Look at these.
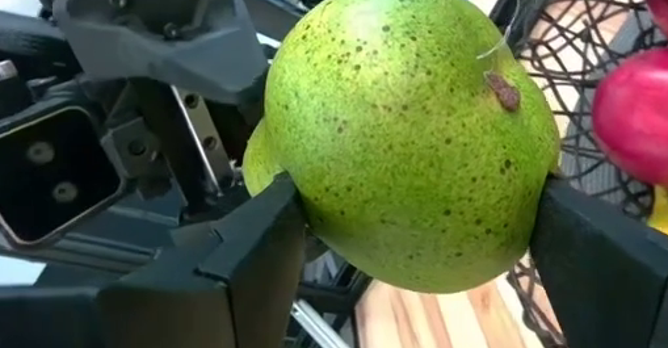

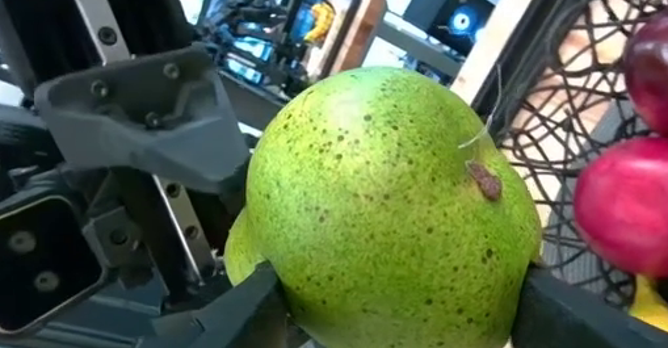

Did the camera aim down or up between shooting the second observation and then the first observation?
down

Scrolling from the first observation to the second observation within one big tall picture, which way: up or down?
up

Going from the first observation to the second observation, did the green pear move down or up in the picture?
down

